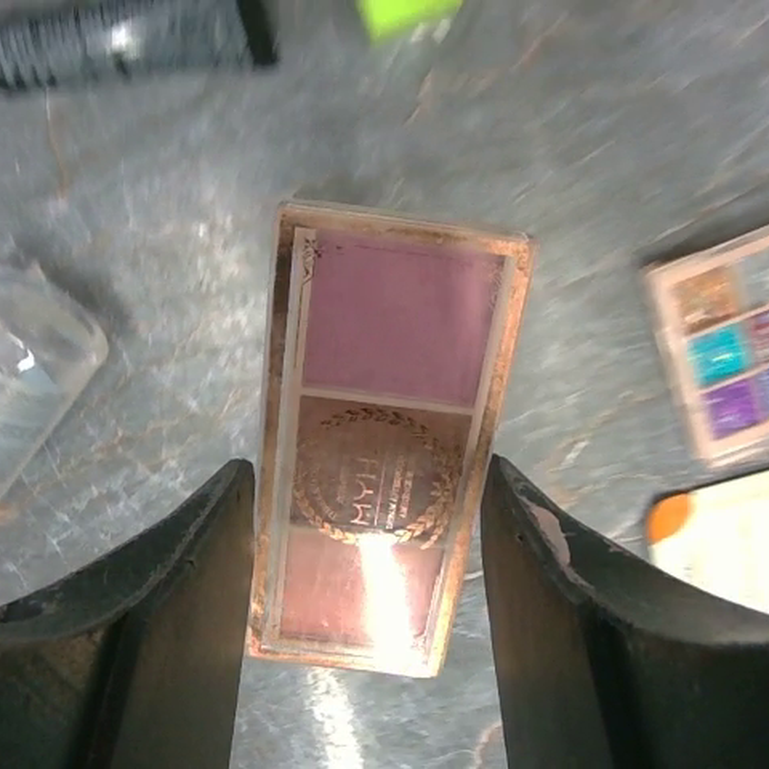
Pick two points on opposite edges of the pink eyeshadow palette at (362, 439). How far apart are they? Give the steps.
Real size ≈ 4.4 cm
Opposite edges: (265, 427), (489, 455)
Size in pixels = sqrt((489 - 265)^2 + (455 - 427)^2) = 226 px
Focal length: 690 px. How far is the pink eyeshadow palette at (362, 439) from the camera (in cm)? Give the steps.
Distance = focal length * real size / size in pixels = 690 * 4.4 / 226 = 13.4 cm
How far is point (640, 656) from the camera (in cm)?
5.6
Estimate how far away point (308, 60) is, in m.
0.192
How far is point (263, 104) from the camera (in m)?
0.196
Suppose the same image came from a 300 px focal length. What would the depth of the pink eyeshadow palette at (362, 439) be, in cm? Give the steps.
Distance = focal length * real size / size in pixels = 300 * 4.4 / 226 = 5.8 cm
